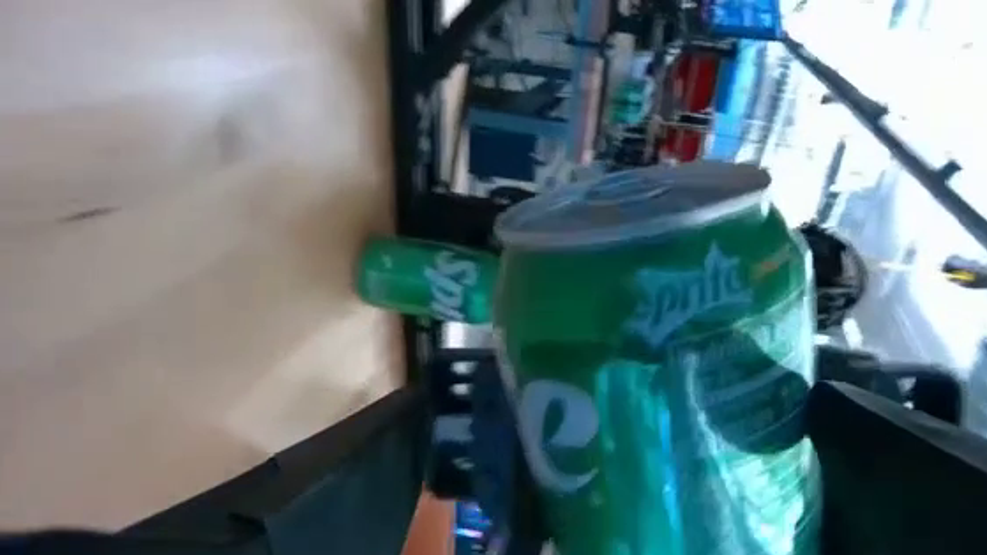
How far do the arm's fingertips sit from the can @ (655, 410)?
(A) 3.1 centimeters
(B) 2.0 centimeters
B
